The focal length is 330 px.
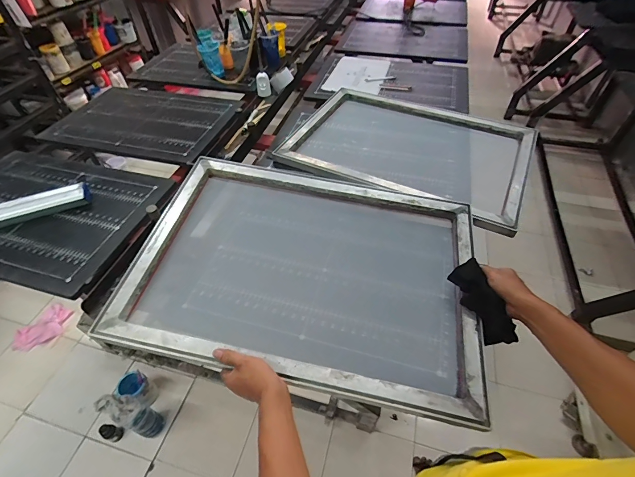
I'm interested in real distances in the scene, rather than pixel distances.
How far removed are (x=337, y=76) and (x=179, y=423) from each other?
59.23 inches

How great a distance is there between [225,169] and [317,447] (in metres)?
0.989

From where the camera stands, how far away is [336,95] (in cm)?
117.3

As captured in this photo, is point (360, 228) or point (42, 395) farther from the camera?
point (42, 395)

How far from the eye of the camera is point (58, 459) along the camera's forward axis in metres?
1.211

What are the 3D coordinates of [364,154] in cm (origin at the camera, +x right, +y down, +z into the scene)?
(14.1, -24.9, 98.2)

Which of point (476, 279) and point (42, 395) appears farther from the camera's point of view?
point (42, 395)

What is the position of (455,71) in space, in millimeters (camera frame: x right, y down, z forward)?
(533, -644, 1282)

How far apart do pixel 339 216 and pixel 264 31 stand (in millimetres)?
1030

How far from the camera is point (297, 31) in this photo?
1.631 m

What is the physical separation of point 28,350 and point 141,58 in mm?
2015

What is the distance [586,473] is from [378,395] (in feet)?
0.916

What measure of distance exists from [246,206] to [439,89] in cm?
85.7

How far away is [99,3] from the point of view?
6.781 feet

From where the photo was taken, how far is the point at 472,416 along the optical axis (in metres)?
0.505

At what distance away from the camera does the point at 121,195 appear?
88.7cm

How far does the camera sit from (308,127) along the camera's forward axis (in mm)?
1055

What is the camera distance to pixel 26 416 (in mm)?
1275

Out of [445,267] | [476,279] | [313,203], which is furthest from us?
[313,203]

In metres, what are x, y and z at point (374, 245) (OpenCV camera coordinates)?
(0.130, 0.016, 0.751)

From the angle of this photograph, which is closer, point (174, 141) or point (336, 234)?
point (336, 234)

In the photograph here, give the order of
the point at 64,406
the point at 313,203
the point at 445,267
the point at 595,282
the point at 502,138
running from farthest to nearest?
the point at 595,282
the point at 64,406
the point at 502,138
the point at 313,203
the point at 445,267

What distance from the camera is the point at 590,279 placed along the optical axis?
4.742 feet
